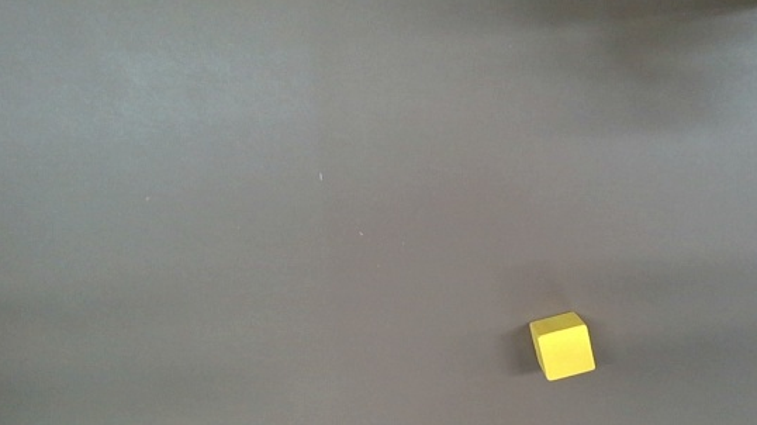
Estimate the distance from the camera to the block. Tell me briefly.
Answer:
The depth is 52.9 centimeters.
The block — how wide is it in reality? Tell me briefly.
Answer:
Close to 5.6 centimeters.
